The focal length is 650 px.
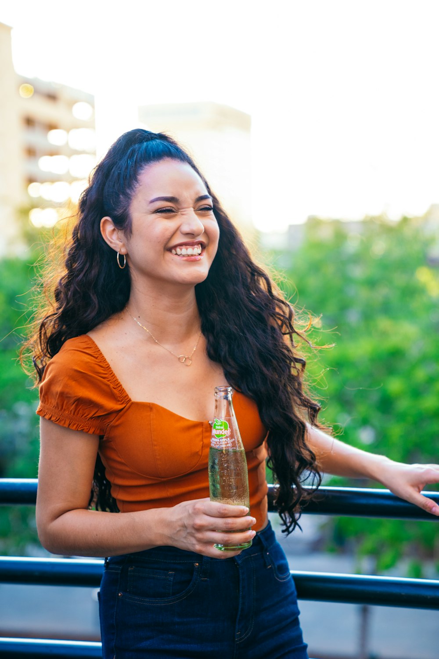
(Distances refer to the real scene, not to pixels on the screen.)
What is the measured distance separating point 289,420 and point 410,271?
1693 cm

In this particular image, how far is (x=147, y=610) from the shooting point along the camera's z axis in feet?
5.47

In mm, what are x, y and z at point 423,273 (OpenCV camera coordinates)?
(5599, -1522, 17703)

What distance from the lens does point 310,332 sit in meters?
2.39

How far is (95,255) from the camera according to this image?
2.06 metres

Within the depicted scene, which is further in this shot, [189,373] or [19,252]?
[19,252]

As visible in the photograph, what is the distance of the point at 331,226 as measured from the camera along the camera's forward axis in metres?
20.9

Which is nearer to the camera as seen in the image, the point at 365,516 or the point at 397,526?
the point at 365,516

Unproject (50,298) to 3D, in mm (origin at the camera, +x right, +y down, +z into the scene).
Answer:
(-558, -102, 2137)

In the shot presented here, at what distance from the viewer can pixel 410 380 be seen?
43.1ft

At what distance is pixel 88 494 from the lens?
170 centimetres

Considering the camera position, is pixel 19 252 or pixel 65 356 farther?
pixel 19 252

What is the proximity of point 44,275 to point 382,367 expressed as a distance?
12.5 meters

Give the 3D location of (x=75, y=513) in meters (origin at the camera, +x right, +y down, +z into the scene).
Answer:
(-0.37, 0.47, 1.66)

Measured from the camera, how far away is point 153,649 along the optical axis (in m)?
1.65

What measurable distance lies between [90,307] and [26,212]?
28.2 metres

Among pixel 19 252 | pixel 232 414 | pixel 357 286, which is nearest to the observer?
pixel 232 414

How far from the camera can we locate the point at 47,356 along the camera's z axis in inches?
78.8

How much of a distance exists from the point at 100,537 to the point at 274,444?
61 centimetres

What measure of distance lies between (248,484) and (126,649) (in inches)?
20.8

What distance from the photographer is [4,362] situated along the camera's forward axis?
57.5ft

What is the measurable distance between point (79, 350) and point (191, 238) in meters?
0.44

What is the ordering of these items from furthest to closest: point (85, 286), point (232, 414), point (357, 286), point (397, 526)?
point (357, 286), point (397, 526), point (85, 286), point (232, 414)
